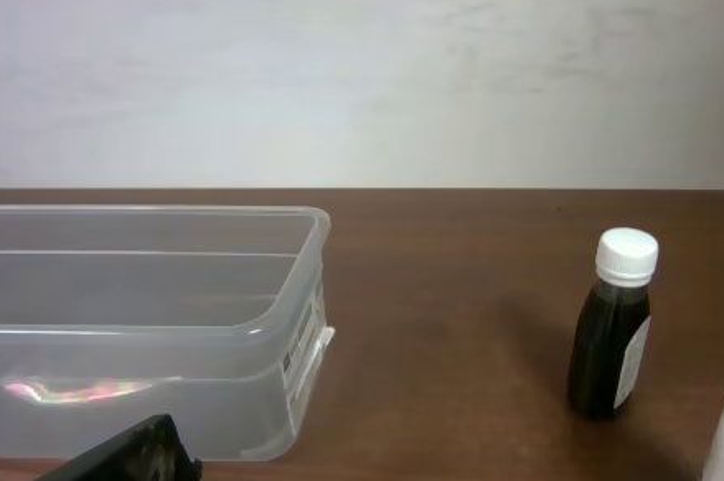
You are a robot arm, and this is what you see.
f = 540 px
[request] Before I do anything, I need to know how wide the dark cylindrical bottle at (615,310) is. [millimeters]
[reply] About 37mm.
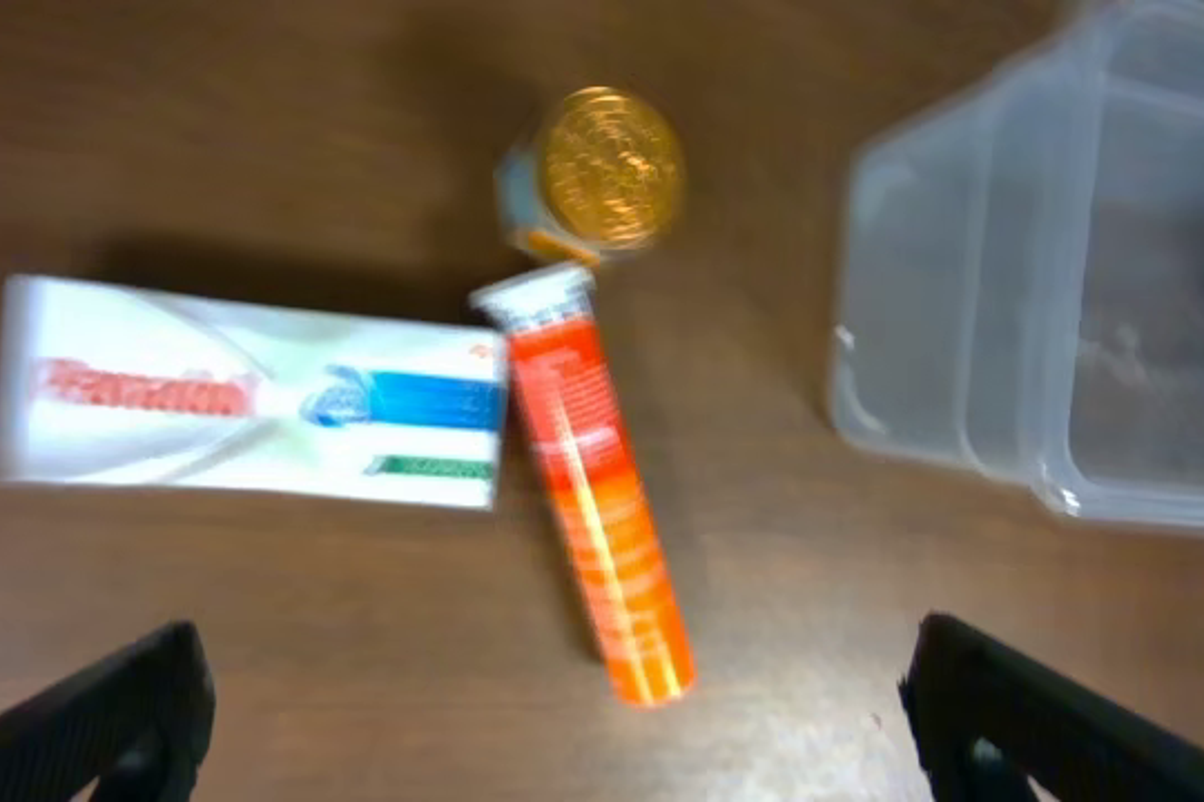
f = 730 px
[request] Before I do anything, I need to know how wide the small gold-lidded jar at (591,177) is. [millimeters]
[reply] About 54mm.
